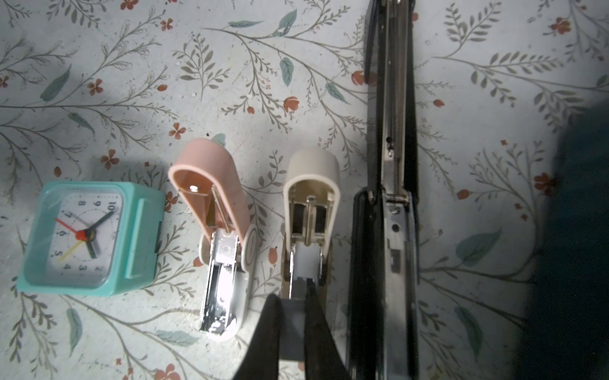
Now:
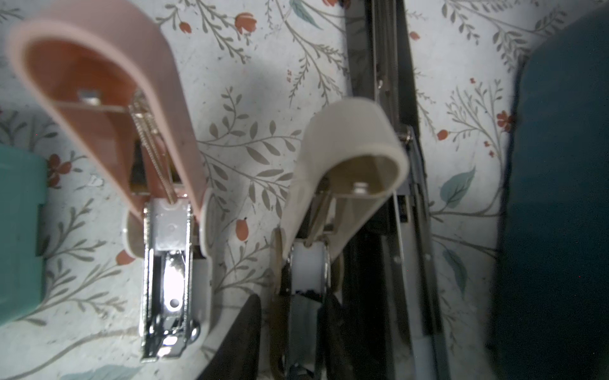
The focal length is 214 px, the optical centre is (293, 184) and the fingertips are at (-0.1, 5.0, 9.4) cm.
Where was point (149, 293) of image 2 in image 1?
[208, 288]
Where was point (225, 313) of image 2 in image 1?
[254, 315]
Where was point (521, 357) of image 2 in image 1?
out of view
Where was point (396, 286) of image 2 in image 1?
[382, 325]
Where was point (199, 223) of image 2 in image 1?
[241, 248]
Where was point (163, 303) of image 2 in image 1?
[216, 297]
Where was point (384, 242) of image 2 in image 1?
[379, 289]
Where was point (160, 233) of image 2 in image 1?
[219, 250]
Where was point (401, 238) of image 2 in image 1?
[387, 284]
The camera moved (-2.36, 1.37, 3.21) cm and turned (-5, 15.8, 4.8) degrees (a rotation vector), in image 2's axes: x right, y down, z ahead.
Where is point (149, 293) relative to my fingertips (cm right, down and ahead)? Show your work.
Same point in image 1: (208, 288)
Lens distortion: small
Without the rotation = (208, 288) rotated by (5, -15.8, -4.8) degrees = (145, 290)
Shift in x = 145 − 149 = -4 px, too small to triangulate
Depth by eye ≈ 7.8 cm
Right of the camera ≈ -5.2 cm
Down from the camera ≈ 3.7 cm
Offset = (right, down, depth) − fingertips = (-5.2, 3.7, 7.8) − (-0.1, 5.0, 9.4) = (-5.1, -1.3, -1.6) cm
If I closed now, would that point be between the fingertips? no
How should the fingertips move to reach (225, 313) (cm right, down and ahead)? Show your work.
Same point in image 1: (254, 315)
Lens distortion: small
Without the rotation = (254, 315) rotated by (5, -15.8, -4.8) degrees = (203, 306)
Shift in x = 203 − 225 = -22 px
Pixels from centre = 203 − 293 = -90 px
Depth = (focal length × move right − pixels from centre × move ahead) / shift = (214 × (-2.36) − (-90) × 3.21) / (-22) = (-505.04 − (-288.9)) / (-22) = -216.14 / (-22) = 9.8 cm
Right of the camera ≈ -3.1 cm
Down from the camera ≈ 5.5 cm
Offset = (right, down, depth) − fingertips = (-3.1, 5.5, 9.8) − (-0.1, 5.0, 9.4) = (-3.0, 0.5, 0.4) cm
If I closed now, would that point be between the fingertips? maybe
